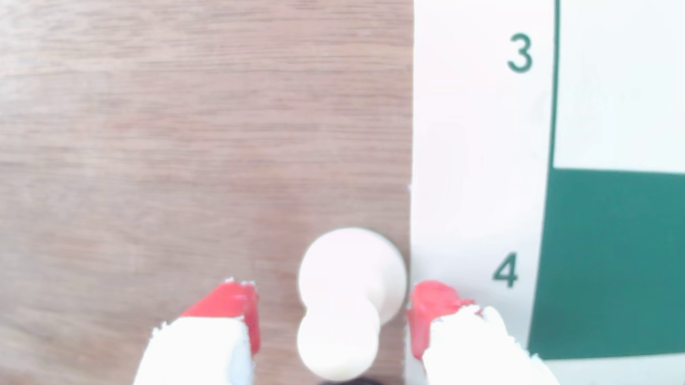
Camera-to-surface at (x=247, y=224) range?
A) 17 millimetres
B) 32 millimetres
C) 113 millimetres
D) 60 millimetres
C)
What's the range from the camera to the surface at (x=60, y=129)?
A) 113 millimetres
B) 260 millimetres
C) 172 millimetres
A)
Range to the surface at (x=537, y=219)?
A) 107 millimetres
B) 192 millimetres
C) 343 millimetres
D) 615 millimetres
A)
